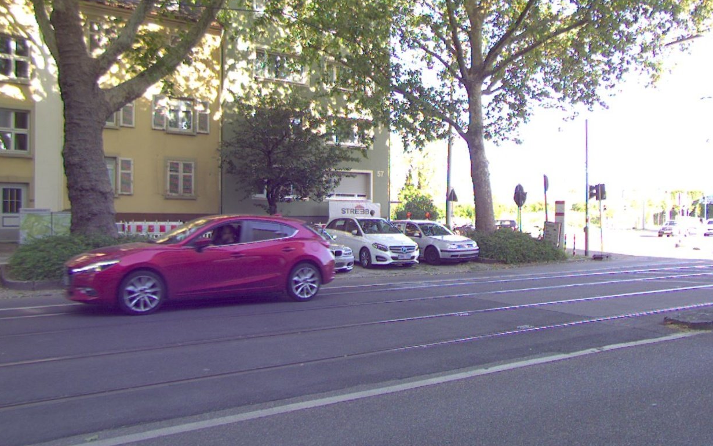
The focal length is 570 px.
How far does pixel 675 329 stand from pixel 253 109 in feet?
67.8

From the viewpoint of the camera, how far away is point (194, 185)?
90.0 ft

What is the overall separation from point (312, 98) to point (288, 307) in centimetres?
2285

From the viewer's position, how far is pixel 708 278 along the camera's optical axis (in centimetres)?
1323

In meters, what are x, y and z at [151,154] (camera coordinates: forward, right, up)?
(26.39, -9.46, 3.05)

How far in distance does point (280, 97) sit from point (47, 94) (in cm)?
1059

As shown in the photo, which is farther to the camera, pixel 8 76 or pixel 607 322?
pixel 8 76

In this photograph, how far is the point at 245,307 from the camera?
875cm

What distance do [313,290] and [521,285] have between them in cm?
428

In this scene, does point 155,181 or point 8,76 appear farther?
point 155,181

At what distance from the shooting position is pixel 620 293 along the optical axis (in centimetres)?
1053

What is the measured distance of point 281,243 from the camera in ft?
31.7

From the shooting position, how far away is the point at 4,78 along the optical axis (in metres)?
23.1

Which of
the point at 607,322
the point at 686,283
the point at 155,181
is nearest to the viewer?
the point at 607,322

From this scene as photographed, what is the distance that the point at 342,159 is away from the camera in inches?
1231

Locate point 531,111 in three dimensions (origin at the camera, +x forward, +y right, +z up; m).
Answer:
(26.21, 8.07, 4.97)

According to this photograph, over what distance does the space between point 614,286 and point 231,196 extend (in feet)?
66.0

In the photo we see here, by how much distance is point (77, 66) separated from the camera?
551 inches

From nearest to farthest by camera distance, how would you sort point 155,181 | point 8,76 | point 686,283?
point 686,283 → point 8,76 → point 155,181

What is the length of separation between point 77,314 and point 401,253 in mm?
11022

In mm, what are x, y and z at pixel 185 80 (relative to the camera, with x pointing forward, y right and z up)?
(27143, -8158, 6519)

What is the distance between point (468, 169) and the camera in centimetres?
2269

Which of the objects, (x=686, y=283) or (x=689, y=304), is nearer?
(x=689, y=304)
